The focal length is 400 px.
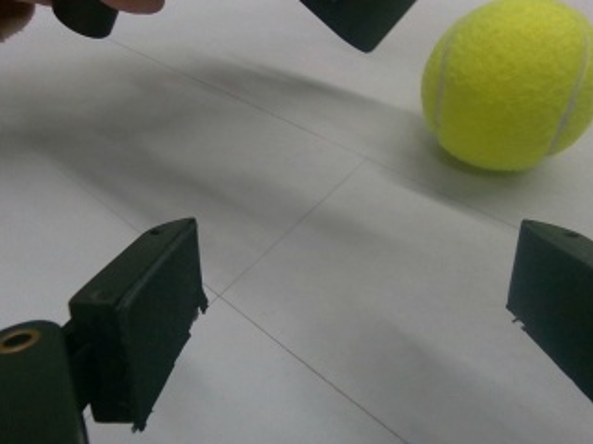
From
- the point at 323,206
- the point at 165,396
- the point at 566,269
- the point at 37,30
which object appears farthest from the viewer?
the point at 37,30

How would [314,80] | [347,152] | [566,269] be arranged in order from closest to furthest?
[566,269] → [347,152] → [314,80]

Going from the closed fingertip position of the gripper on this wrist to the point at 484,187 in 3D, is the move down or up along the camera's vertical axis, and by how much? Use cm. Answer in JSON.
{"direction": "up", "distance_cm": 2.3}

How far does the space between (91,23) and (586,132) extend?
0.237m

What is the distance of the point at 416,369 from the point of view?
12.1 cm

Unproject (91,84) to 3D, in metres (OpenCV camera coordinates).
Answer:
(-0.123, -0.083, 0.247)

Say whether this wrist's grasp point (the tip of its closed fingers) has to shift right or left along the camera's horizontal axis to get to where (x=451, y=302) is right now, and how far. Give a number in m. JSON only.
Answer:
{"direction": "right", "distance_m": 0.038}

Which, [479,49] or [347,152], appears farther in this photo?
[347,152]

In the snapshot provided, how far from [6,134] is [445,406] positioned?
0.792ft

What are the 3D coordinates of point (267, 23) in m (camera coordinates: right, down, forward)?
(-0.020, -0.145, 0.293)

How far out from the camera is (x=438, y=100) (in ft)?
0.507

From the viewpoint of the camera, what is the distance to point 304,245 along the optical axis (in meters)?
0.156

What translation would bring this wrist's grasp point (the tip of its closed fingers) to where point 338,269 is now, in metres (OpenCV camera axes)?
(0.001, 0.009, 0.036)

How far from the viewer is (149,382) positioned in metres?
0.078

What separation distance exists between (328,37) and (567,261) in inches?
9.55

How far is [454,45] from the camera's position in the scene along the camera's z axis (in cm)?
14.2

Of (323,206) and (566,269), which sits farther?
(323,206)

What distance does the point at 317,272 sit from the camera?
0.147m

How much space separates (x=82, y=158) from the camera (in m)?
0.200

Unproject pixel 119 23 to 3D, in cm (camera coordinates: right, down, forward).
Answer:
(-13.1, -14.8, 30.4)

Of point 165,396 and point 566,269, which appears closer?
point 566,269

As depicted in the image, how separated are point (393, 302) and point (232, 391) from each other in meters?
0.060

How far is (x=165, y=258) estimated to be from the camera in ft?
0.278

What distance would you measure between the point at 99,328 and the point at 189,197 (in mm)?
112

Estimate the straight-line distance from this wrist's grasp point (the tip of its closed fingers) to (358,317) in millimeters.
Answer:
33

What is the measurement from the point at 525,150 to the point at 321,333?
0.331ft

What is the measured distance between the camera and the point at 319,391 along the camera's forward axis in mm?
119
